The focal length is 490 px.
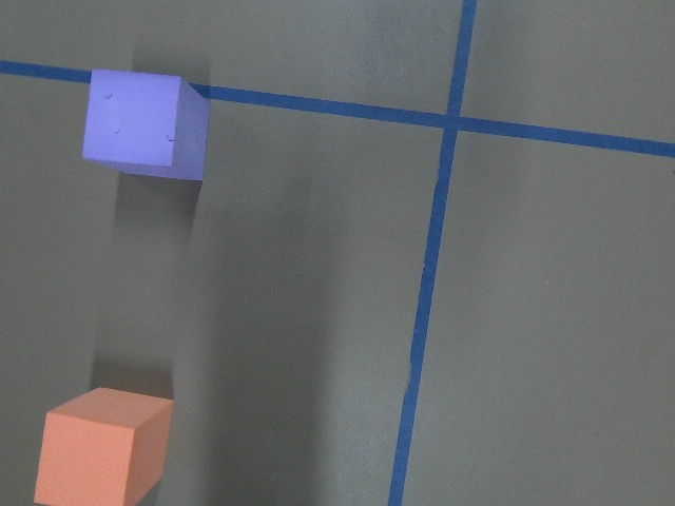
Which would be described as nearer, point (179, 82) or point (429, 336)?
point (179, 82)

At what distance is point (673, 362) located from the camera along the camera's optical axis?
35.3 centimetres

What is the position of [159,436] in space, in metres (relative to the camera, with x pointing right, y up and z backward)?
(-0.130, -0.136, -0.355)

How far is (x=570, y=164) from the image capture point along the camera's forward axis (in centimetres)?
35.9

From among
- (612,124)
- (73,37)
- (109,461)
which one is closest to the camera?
(109,461)

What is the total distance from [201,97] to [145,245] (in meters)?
0.12

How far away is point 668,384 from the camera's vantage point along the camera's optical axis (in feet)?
1.16

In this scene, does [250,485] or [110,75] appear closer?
[110,75]

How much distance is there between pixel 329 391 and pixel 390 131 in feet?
0.66

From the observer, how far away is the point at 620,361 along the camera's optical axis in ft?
1.17

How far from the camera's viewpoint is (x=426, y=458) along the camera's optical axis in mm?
363

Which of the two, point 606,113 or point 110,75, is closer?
point 110,75

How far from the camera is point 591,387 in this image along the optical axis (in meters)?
0.36

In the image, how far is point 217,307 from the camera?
14.69 inches

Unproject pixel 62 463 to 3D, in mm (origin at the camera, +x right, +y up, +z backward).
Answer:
(-177, -136, -311)

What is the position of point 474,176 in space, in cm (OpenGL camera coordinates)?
(10.2, 5.6, -36.4)

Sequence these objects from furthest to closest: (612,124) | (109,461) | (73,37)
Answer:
(73,37) → (612,124) → (109,461)

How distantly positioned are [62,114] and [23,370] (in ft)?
0.67

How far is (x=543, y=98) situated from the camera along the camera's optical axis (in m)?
0.36

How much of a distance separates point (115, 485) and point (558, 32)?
0.44 meters

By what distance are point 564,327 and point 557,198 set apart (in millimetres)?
95

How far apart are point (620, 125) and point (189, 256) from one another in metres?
0.34

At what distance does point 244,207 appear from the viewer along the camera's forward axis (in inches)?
14.69
